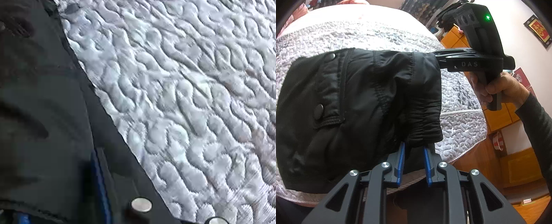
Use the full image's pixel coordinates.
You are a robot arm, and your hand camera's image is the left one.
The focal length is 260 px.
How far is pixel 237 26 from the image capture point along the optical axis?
291 mm

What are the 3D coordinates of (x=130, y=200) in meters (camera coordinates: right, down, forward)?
(-0.001, 0.031, 0.088)

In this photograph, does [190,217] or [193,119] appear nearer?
[190,217]

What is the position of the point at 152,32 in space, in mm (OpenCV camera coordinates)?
(20, -93, 295)

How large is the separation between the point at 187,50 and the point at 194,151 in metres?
0.112

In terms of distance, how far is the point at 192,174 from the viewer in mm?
230

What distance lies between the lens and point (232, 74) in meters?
0.266

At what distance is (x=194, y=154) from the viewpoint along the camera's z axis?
0.778ft

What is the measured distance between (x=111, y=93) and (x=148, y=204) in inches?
7.56

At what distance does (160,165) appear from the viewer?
0.235 metres

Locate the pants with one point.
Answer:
(2, 93)

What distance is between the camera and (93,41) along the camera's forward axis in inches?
11.66

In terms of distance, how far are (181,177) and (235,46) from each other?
160 mm

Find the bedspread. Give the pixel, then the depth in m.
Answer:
(232, 72), 0.268 m

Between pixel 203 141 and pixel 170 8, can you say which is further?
pixel 170 8

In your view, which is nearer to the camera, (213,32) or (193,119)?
(193,119)

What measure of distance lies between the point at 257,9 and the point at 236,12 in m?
0.035

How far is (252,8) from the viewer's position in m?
0.303

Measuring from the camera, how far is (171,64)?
27.7 cm
